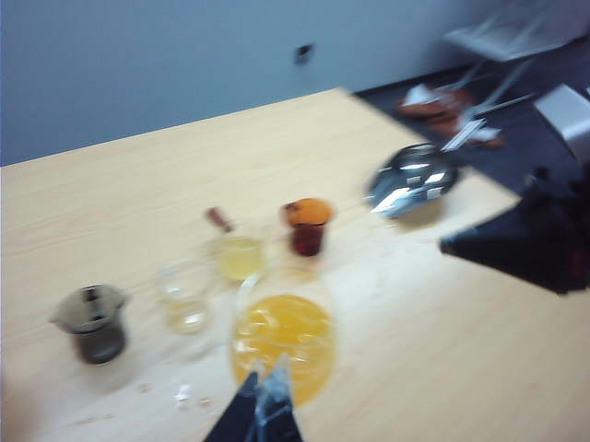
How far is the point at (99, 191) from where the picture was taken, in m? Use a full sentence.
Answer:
In camera coordinates, the point at (99, 191) has a depth of 0.6 meters.
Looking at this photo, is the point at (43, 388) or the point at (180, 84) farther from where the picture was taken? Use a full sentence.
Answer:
Out of the point at (43, 388) and the point at (180, 84), the one further from the camera is the point at (180, 84).
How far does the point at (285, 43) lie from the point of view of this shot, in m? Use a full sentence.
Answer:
Relative to the camera, the point at (285, 43) sits at a depth of 2.1 meters.
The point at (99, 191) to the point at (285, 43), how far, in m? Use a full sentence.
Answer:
A straight line from the point at (99, 191) to the point at (285, 43) would be 1.7 meters long.
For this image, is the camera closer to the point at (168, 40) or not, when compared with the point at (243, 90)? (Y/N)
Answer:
Y.
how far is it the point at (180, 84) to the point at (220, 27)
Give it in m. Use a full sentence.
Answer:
The 3D distance between the point at (180, 84) and the point at (220, 27) comes to 0.3 meters.
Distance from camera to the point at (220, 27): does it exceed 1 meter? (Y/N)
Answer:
Y.
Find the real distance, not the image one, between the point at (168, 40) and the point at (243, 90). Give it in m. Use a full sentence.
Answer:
The point at (168, 40) and the point at (243, 90) are 0.5 meters apart.
